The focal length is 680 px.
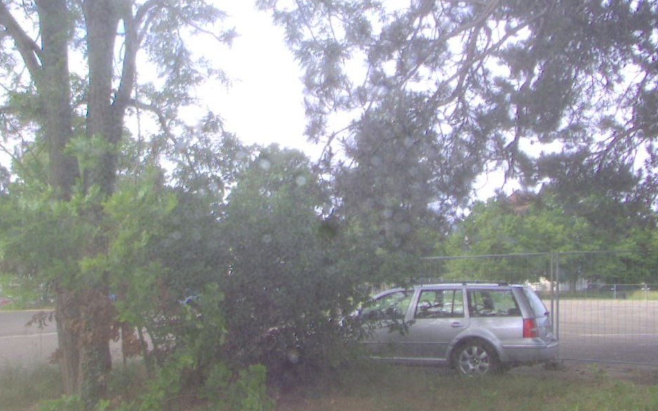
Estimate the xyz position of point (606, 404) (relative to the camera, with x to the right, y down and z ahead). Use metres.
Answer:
(2.63, 1.82, 6.54)

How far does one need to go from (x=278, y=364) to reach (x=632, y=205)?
6.59 metres

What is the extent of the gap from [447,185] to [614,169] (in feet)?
12.0

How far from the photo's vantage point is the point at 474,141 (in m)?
8.94

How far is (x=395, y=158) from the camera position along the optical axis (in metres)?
7.19

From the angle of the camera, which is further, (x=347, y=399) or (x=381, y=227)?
(x=381, y=227)

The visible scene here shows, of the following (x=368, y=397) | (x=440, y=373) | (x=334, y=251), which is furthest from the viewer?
(x=440, y=373)

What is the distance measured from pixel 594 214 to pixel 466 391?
4.45m

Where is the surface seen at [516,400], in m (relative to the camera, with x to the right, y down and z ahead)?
(2.27, 2.28, 8.26)

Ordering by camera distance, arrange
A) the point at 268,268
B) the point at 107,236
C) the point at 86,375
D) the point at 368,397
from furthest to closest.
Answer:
the point at 368,397
the point at 268,268
the point at 86,375
the point at 107,236

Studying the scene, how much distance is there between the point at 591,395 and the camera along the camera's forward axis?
804cm

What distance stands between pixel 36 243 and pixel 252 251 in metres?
3.08

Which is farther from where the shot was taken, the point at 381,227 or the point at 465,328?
the point at 465,328

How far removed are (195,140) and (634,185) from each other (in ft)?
27.6

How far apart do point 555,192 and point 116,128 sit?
8.93 m

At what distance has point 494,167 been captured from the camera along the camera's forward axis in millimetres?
7973

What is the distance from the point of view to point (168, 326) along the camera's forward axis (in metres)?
4.30

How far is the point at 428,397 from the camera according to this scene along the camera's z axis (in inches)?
321

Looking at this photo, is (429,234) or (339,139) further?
(429,234)

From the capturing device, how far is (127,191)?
342cm

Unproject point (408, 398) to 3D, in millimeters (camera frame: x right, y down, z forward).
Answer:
(948, 2189, 7952)

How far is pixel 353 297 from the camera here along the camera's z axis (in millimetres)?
7248

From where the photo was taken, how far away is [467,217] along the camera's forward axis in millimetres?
9364
